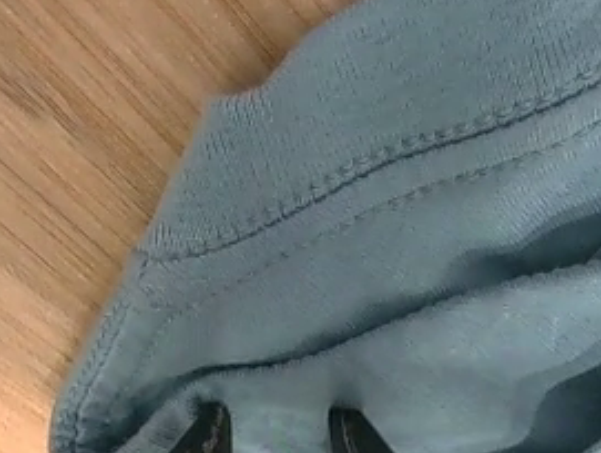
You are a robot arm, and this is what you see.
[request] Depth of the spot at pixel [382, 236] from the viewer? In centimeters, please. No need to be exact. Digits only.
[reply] 13
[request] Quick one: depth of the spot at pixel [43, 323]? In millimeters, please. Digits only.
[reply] 134
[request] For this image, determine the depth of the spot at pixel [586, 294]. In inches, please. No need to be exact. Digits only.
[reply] 5
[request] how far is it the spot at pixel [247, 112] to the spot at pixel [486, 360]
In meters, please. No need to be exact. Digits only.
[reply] 0.05
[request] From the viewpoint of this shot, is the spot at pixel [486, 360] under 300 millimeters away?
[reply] Yes
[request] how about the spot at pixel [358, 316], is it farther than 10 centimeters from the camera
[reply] Yes
